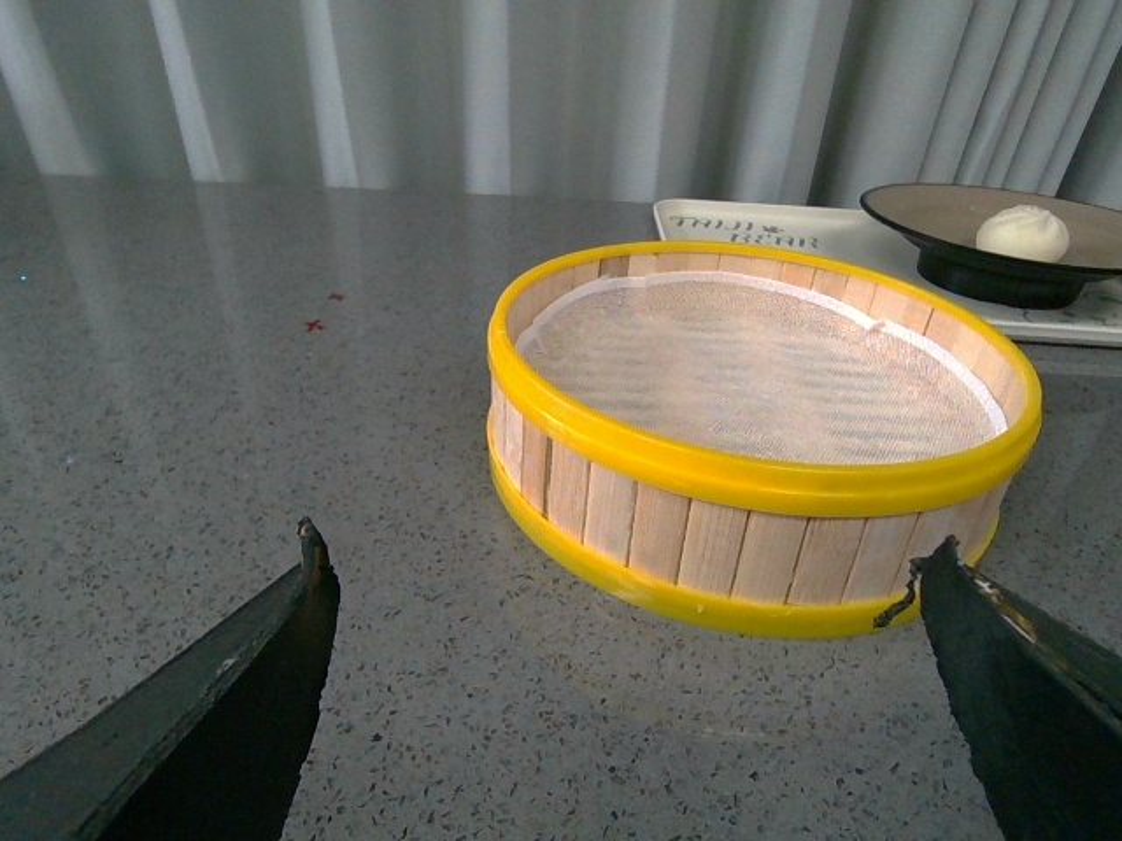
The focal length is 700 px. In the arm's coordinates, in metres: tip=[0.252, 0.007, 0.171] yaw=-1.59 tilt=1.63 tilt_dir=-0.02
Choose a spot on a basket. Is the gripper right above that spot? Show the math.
Basket: pixel (765, 544)
Going straight down, the gripper lands: below the picture
Gap right in the picture ≈ 0.057 m
Gap up in the picture ≈ 0.096 m
Picture right, in the arm's axes = (cos(yaw), sin(yaw)) = (cos(-1.59), sin(-1.59)) = (-0.019, -1.000)
Picture up, in the arm's axes = (-sin(yaw), cos(yaw)) = (1.000, -0.019)
Move = gap right × picture right + gap up × picture up = 0.057 × (-0.019, -1.000) + 0.096 × (1.000, -0.019) = (0.095, -0.059) m
New position = tip + move = (0.252, 0.007) + (0.095, -0.059) = (0.347, -0.052) m
Length of the move = √(0.095² + (-0.059)²) = 0.112 m
Lined up (within 0.02 m)? 0.112 ≥ 0.02, so no
